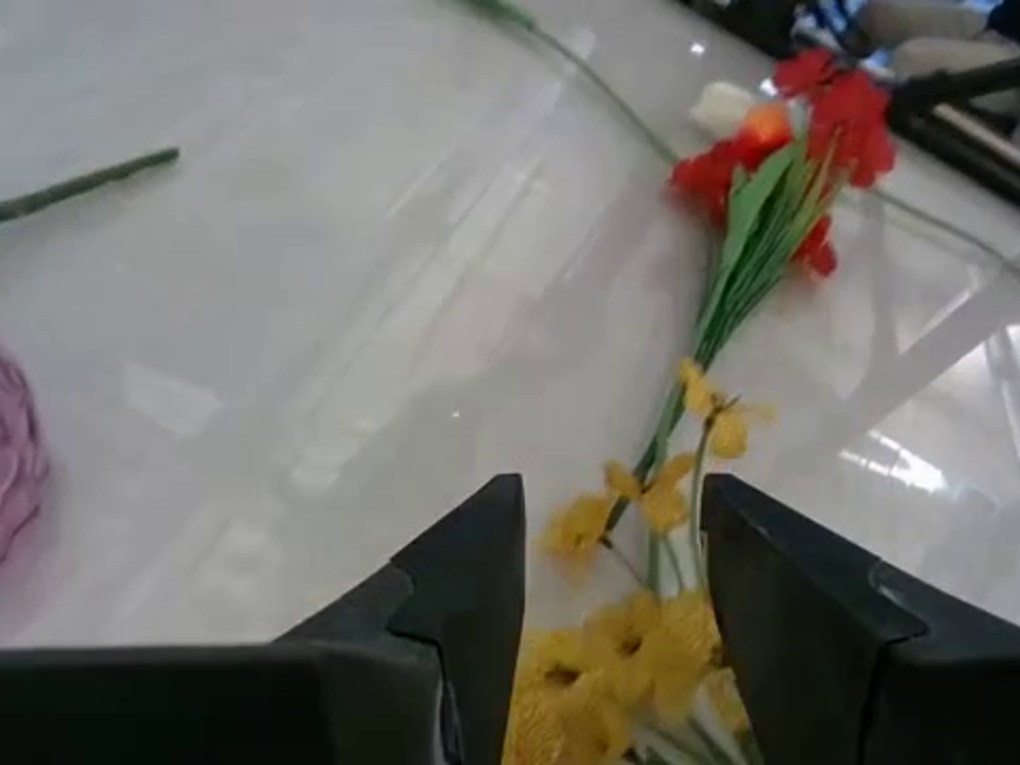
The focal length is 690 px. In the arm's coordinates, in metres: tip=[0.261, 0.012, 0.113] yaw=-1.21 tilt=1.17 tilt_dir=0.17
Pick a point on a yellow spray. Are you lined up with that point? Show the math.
Yellow spray: pixel (613, 640)
Spot straight below the gripper: (419, 731)
Gap right in the picture: about 0.054 m
Gap up in the picture: about 0.031 m
Picture right, in the arm's axes = (cos(yaw), sin(yaw)) = (cos(-1.21), sin(-1.21)) = (0.353, -0.936)
Picture up, in the arm's axes = (-sin(yaw), cos(yaw)) = (0.936, 0.353)
Move = gap right * picture right + gap up * picture up = 0.054 * (0.353, -0.936) + 0.031 * (0.936, 0.353) = (0.048, -0.040) m
Goal = tip + move = (0.261, 0.012) + (0.048, -0.040) = (0.309, -0.028) m
Distance to move = sqrt(0.048^2 + (-0.040)^2) = 0.062 m
Lined up (within 0.02 m)? 0.062 >= 0.02, so no
